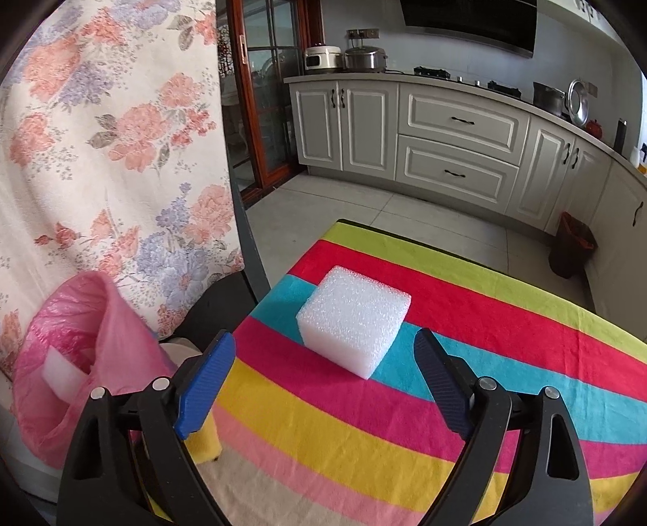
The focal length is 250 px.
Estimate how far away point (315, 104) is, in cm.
138.6
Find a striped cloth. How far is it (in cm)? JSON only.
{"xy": [322, 446], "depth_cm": 15.1}
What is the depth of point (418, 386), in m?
0.177
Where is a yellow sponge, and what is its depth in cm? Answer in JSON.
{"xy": [207, 448], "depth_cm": 12.7}
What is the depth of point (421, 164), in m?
1.317
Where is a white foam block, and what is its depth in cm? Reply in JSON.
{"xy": [351, 320], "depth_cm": 17.4}
